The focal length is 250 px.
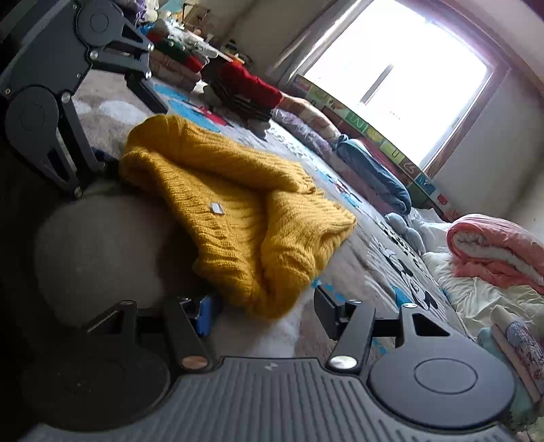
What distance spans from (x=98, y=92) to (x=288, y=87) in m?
1.844

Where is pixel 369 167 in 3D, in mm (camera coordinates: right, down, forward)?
(565, -350, 1322)

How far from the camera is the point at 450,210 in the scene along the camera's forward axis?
59.95 inches

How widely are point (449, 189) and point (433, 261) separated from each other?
98.9 cm

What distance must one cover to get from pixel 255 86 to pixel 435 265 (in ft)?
3.068

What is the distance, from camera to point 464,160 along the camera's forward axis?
143.0 cm

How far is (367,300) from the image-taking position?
0.856ft

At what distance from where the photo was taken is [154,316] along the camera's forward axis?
7.9 cm

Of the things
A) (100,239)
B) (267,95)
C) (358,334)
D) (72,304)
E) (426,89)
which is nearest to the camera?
(358,334)

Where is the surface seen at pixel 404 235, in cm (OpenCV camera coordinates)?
(64.0, 2.7, 107.7)

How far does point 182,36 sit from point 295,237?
710 millimetres

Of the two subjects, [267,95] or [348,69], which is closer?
[267,95]

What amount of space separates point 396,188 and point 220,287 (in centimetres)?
141.6

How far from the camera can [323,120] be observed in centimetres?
145.9

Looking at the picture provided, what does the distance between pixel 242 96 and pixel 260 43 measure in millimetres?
1721

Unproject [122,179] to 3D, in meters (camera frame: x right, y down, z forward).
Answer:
(-0.112, -0.038, 0.169)

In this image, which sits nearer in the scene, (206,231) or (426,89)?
(206,231)

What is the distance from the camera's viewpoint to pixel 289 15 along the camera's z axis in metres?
1.617

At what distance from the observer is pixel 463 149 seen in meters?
1.412

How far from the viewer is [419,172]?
61.79 inches

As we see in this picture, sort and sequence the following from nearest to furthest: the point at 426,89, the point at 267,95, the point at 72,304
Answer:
the point at 72,304 → the point at 267,95 → the point at 426,89

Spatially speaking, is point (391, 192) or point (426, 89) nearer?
point (391, 192)

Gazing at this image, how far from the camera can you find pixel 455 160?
4.793ft
